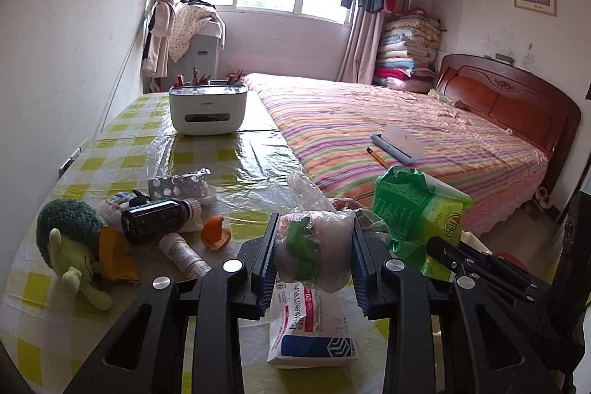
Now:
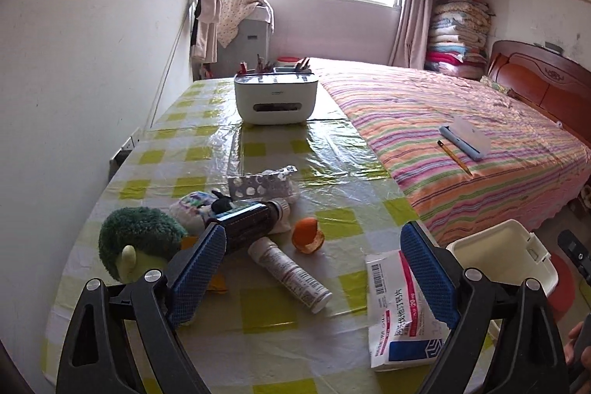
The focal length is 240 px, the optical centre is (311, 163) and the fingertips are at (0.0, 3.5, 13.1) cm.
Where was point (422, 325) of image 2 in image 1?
[320, 321]
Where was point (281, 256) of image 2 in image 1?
[186, 250]
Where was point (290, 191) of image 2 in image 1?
[204, 193]
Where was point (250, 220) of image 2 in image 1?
[158, 214]
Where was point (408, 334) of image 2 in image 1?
[302, 329]
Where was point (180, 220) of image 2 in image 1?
[104, 215]
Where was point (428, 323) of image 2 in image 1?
[328, 320]
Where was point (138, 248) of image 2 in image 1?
[64, 233]
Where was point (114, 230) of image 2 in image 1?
[46, 217]
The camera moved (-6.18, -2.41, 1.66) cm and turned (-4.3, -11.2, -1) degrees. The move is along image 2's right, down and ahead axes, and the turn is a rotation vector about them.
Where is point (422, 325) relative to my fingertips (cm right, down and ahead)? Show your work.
Same point in image 1: (320, 321)
Lens distortion: too large to triangulate
Depth: about 16.5 cm
Right of the camera: about 10.1 cm
Down from the camera: about 14.9 cm
Offset = (right, down, depth) - fingertips = (10.1, 14.9, 16.5) - (0.0, 3.5, 13.1) = (10.1, 11.4, 3.4) cm
Would the fingertips close on that exact spot? no
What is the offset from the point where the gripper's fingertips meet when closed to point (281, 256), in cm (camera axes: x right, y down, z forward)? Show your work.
Same point in image 1: (186, 250)
Lens distortion: too large to triangulate
Depth: about 24.5 cm
Right of the camera: about -3.3 cm
Down from the camera: about 10.2 cm
Offset = (right, down, depth) - fingertips = (-3.3, 10.2, 24.5) - (0.0, 3.5, 13.1) = (-3.3, 6.7, 11.4) cm
Would the fingertips close on that exact spot? no
